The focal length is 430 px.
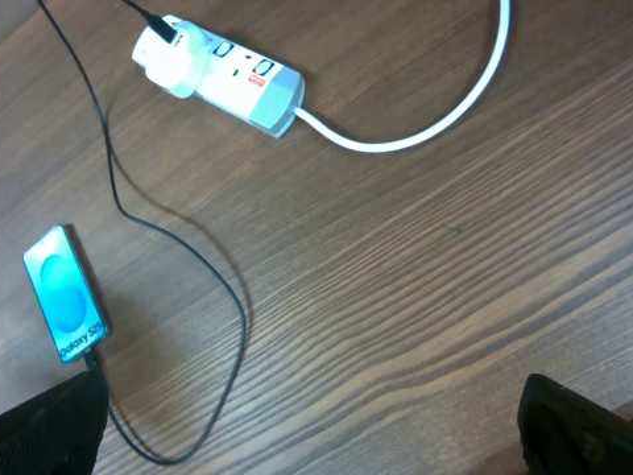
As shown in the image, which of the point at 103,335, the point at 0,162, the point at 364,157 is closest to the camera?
the point at 364,157

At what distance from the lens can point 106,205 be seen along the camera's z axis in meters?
0.479

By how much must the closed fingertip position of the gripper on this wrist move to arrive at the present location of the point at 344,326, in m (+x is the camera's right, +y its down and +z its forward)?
(0.026, 0.045, 0.289)

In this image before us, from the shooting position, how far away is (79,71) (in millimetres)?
525

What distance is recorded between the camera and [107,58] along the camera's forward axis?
51.4cm

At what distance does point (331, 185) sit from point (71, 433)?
343 mm

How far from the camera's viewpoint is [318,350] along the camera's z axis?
0.387 m

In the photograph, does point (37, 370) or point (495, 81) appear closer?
point (495, 81)

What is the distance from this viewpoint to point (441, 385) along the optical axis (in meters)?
0.354

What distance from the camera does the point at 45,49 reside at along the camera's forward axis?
0.548 m

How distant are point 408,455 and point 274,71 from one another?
0.368 metres

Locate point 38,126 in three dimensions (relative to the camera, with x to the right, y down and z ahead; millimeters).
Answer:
(-348, -140, 530)

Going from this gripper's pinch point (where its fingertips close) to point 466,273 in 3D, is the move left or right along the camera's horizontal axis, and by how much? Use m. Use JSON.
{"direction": "right", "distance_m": 0.127}

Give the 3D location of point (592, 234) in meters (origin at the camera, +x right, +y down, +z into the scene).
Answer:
(0.220, -0.003, 0.340)

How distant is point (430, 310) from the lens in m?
0.365

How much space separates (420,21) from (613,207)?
0.784ft

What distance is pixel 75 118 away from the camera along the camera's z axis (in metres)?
0.514

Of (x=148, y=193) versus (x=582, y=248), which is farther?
(x=148, y=193)

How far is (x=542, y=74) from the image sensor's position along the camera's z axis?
0.369m

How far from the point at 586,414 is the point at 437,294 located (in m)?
0.299

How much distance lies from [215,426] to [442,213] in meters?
0.288

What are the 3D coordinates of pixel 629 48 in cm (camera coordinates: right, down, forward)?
(26.0, -15.7, 35.3)

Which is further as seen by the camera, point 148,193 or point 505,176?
point 148,193

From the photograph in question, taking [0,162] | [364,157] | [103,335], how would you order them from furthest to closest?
1. [0,162]
2. [103,335]
3. [364,157]

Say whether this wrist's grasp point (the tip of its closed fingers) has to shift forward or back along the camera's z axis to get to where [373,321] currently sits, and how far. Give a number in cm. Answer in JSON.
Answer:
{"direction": "forward", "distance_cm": 28.2}

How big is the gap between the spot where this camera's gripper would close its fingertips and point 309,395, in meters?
0.307

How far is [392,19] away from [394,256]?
233 millimetres
